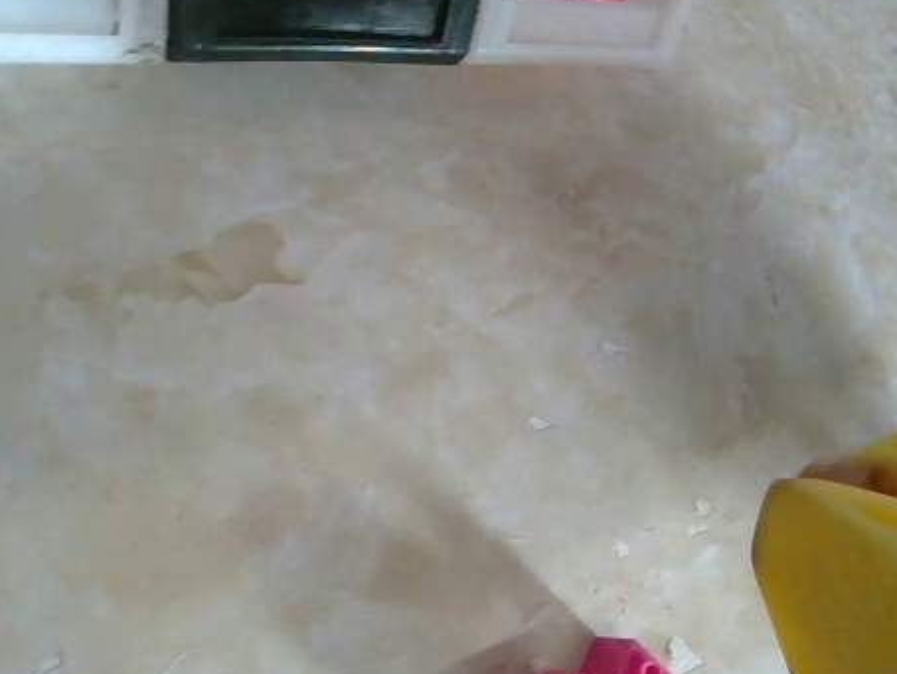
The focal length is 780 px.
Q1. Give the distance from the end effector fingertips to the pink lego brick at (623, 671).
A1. Around 20.8 centimeters to the pink lego brick at (623, 671).

